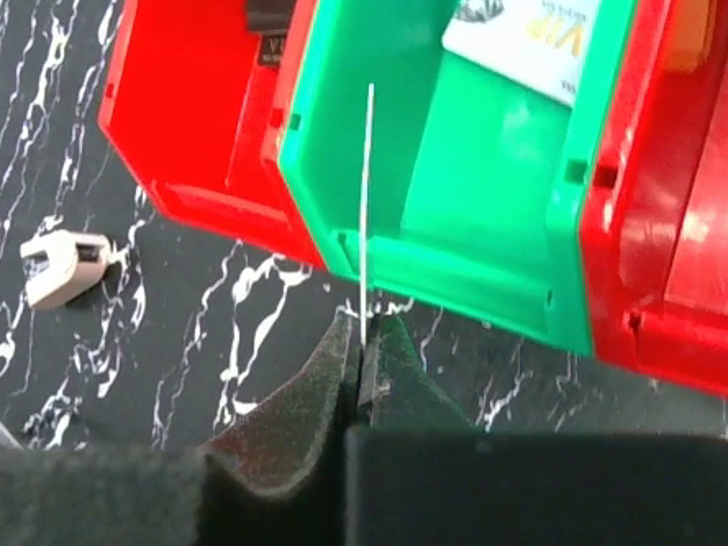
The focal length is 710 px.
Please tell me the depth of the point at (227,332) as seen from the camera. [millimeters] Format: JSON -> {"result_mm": 393}
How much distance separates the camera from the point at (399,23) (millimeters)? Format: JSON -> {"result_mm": 289}
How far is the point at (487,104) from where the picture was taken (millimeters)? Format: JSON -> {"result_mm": 304}
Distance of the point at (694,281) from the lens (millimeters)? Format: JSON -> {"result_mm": 249}
